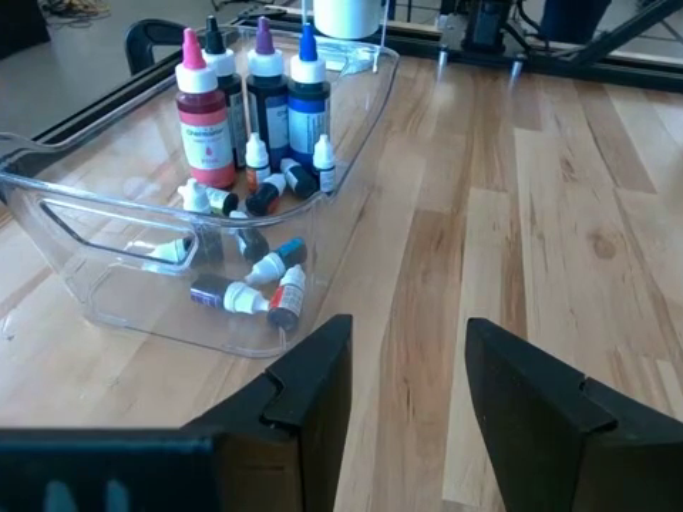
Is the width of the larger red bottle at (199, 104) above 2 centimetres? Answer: Yes
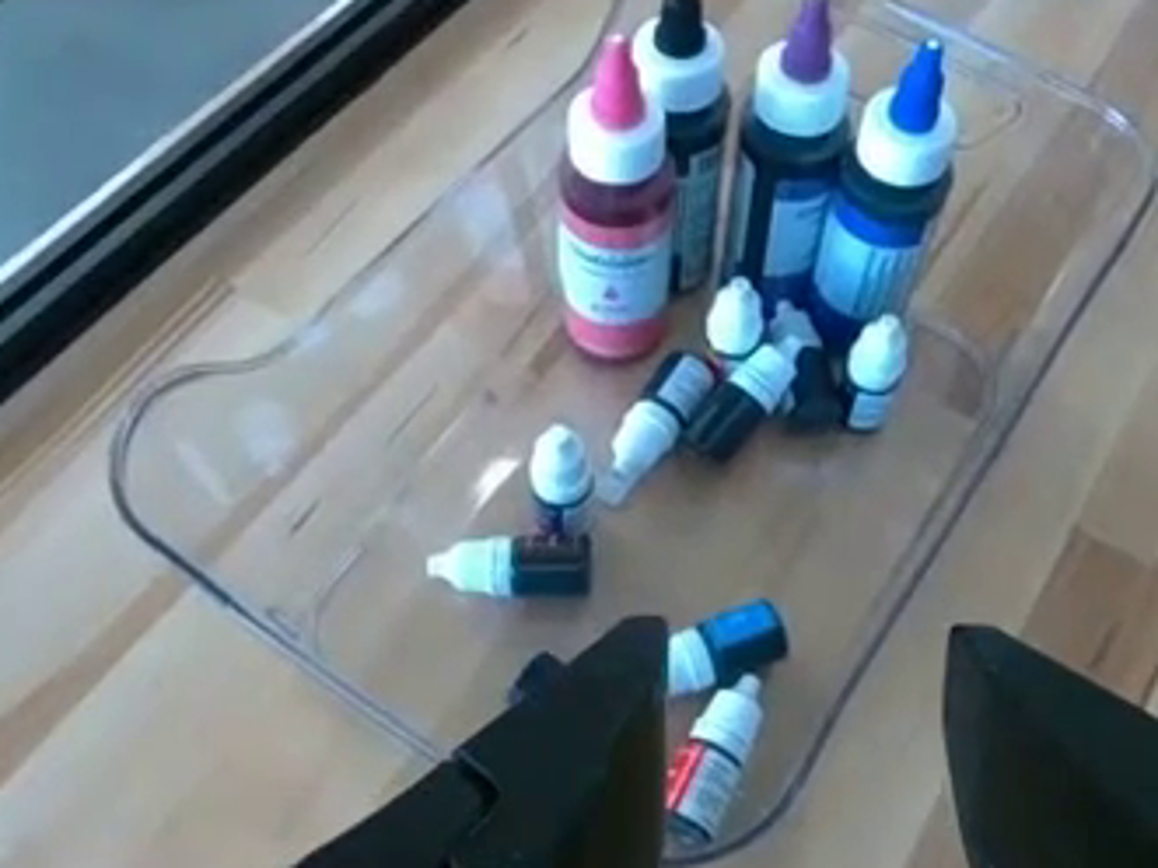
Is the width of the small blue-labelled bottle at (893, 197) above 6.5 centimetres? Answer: No
